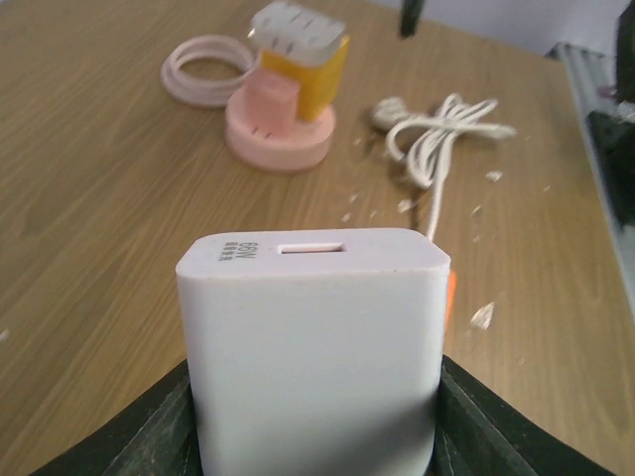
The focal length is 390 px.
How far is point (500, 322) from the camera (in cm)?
30.2
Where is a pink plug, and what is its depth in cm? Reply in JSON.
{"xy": [272, 93], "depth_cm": 30.5}
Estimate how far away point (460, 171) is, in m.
0.402
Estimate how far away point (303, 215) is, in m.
0.330
